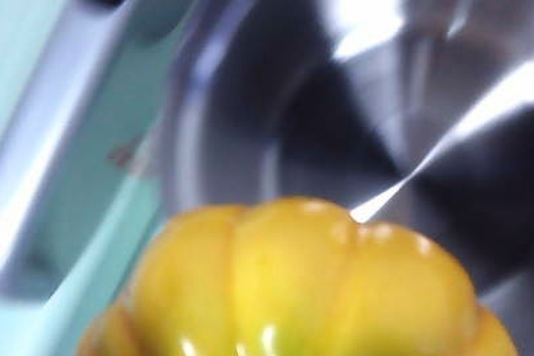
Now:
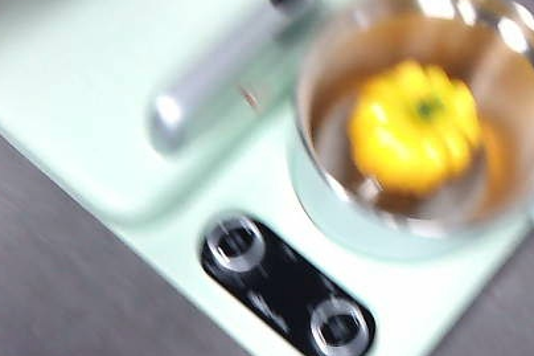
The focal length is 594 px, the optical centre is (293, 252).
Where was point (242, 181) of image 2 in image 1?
hidden
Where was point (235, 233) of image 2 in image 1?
out of view
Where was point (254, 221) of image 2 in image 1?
hidden
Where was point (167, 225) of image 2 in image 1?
out of view
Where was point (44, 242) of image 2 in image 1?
out of view
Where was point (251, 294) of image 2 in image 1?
out of view
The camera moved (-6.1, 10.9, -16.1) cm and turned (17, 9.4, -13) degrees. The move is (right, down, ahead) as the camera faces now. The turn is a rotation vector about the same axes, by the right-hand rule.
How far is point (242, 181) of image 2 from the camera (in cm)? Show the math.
Match in image 1: hidden, so can't triangulate
Estimated depth ~ 40.2 cm
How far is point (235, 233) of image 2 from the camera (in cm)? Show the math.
Match in image 1: out of view, so can't triangulate
Estimated depth ~ 37.2 cm
